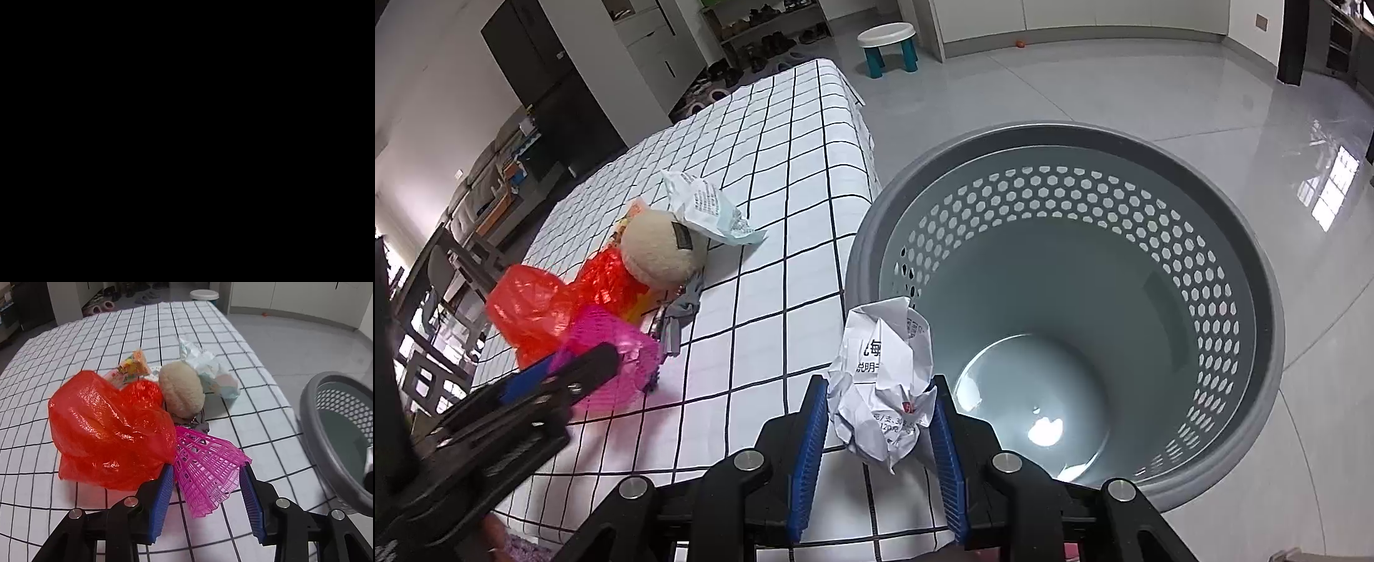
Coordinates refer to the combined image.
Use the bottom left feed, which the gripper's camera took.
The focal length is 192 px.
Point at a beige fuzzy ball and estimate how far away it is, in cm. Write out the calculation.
Location: (180, 389)
Opposite edges: (172, 361), (191, 418)
Apparent size = sqrt((191 - 172)^2 + (418 - 361)^2) = 60 px
Physical size ≈ 6.6 cm
Depth = focal length * physical size / apparent size = 192 * 6.6 / 60 = 21.1 cm
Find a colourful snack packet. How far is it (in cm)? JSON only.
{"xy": [133, 365], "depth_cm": 24.7}
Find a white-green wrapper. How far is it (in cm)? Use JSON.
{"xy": [210, 368], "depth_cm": 21.7}
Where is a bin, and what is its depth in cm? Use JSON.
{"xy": [316, 408], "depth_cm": 22.2}
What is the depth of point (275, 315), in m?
1.670
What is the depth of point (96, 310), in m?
1.594
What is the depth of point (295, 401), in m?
0.914
